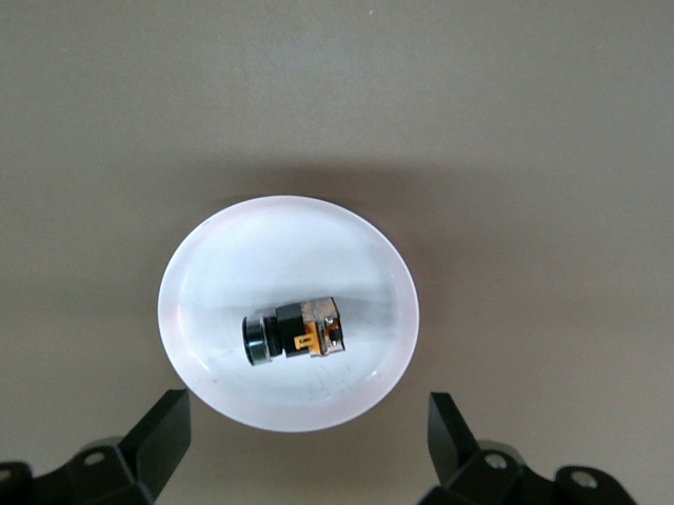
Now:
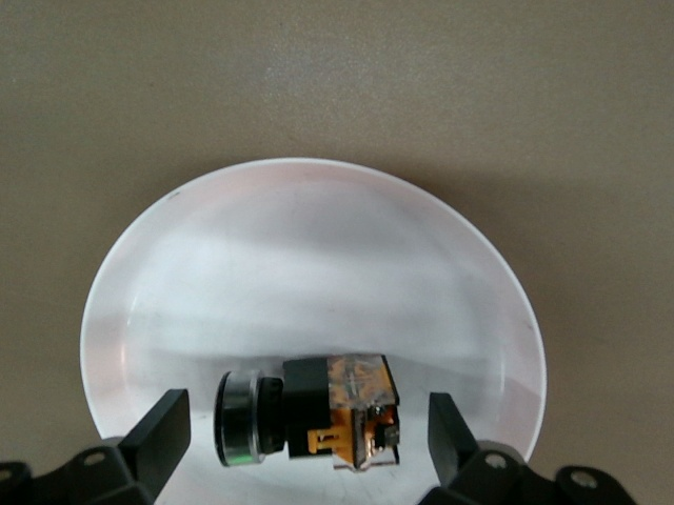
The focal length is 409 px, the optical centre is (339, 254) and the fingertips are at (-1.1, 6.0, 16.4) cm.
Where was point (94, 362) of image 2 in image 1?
[165, 325]
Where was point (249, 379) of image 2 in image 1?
[258, 319]
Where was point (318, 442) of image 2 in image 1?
[300, 343]
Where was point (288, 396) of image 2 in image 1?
[280, 322]
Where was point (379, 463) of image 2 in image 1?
[334, 351]
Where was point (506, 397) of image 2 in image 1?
[402, 311]
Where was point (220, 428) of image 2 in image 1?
[248, 344]
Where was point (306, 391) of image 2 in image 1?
[290, 318]
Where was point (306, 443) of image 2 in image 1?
[294, 344]
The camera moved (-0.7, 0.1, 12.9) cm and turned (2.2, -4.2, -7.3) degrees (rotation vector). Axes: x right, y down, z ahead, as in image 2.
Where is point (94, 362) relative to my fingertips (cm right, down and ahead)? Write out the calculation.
In image 1: (165, 325)
Lens distortion: small
Corrected for the turn = (165, 325) rotated by (-2.2, 4.2, 7.3) degrees = (190, 319)
Shift in x = 190 − 94 = 96 px
Pixels from centre = 190 − 339 = -149 px
Depth = (focal length × move right − pixels from centre × move ahead) / shift = (409 × (-0.7) − (-149) × 12.9) / 96 = (-286.3 − (-1922.1)) / 96 = 1635.8 / 96 = 17.0 cm
Right of the camera ≈ -10.3 cm
Down from the camera ≈ 4.6 cm
Offset = (right, down, depth) − fingertips = (-10.3, 4.6, 17.0) − (-1.1, 6.0, 16.4) = (-9.2, -1.4, 0.6) cm
Would the fingertips close on that exact spot? no
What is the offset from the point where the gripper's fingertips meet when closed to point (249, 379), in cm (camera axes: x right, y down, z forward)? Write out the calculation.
In image 1: (258, 319)
Lens distortion: small
Corrected for the turn = (258, 319) rotated by (-2.2, 4.2, 7.3) degrees = (280, 325)
Shift in y = 325 − 379 = -54 px
Pixels from centre = 325 − 254 = 71 px
Depth = (focal length × move down − pixels from centre × move ahead) / shift = (409 × 0.1 − 71 × 12.9) / (-54) = (40.9 − 915.9) / (-54) = -875 / (-54) = 16.2 cm
Right of the camera = (x − centre x) × depth / focal length = (249 − 339) × 16.2 / 409 = -3.6 cm
Down from the camera = (y − centre y) × depth / focal length = (379 − 254) × 16.2 / 409 = 5.0 cm
Offset = (right, down, depth) − fingertips = (-3.6, 5.0, 16.2) − (-1.1, 6.0, 16.4) = (-2.5, -1.0, -0.2) cm
Would the fingertips close on that exact spot? maybe
